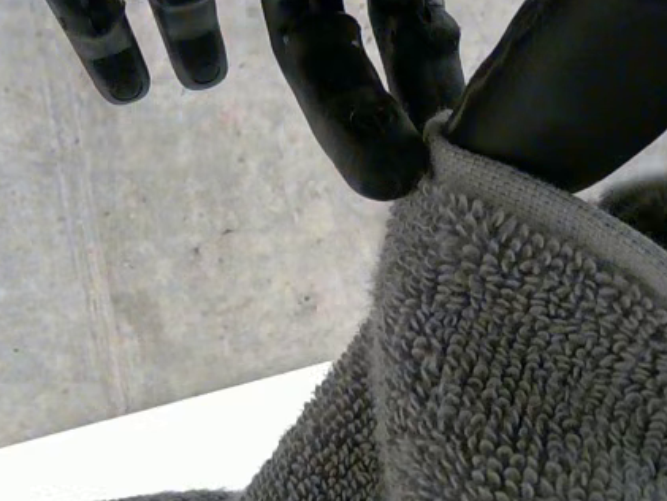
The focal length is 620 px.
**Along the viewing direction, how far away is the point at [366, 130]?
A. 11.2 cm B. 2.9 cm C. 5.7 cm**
A. 11.2 cm

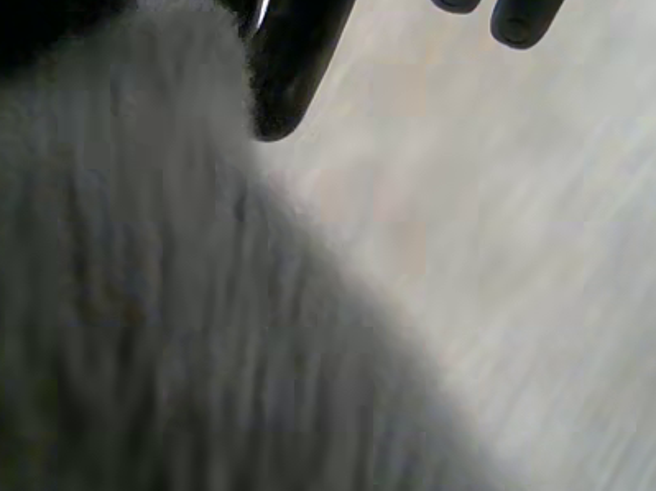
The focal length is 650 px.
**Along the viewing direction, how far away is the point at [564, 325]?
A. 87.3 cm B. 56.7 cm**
B. 56.7 cm

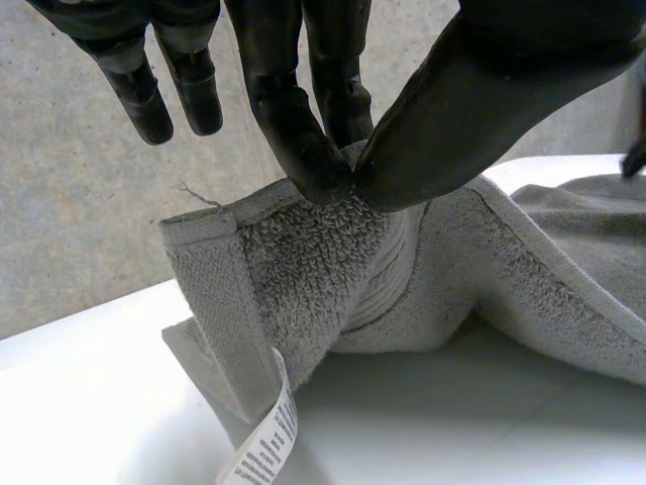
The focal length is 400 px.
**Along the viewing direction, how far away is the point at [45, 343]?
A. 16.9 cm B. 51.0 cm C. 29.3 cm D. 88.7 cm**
B. 51.0 cm

